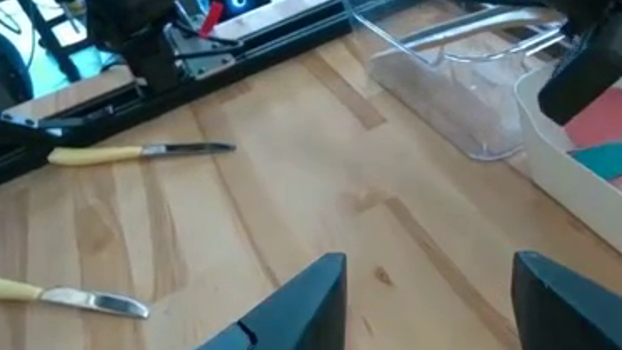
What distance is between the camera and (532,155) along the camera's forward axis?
38.8 cm

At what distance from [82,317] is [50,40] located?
2.494 m

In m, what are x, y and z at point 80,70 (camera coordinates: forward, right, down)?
(2.646, -1.030, -0.472)

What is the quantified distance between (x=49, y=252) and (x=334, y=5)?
0.446 metres

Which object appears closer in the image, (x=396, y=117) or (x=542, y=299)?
(x=542, y=299)

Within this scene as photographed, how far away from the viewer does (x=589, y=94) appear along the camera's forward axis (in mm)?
252

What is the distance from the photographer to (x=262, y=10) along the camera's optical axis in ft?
2.615

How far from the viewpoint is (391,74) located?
0.589 m

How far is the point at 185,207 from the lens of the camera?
0.518m

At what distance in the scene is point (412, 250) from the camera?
398 millimetres

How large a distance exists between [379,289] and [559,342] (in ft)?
1.007

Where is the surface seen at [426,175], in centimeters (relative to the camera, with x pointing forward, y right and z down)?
(45.6, 9.9, 0.1)

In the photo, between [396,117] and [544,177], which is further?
[396,117]

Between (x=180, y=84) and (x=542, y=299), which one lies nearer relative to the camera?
(x=542, y=299)

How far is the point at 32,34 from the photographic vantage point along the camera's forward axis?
8.545 ft

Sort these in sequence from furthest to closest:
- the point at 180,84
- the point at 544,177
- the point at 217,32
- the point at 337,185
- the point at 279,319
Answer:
1. the point at 217,32
2. the point at 180,84
3. the point at 337,185
4. the point at 544,177
5. the point at 279,319

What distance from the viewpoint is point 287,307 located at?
0.080 m

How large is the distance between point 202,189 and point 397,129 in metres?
0.193

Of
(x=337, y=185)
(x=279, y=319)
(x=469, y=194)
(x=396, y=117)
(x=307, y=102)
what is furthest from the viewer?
(x=307, y=102)

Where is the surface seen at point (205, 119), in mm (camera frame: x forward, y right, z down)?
(632, -114, -62)

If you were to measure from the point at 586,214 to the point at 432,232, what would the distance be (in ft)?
0.366

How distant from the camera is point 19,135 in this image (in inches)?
24.54

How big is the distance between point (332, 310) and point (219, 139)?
1.695 ft
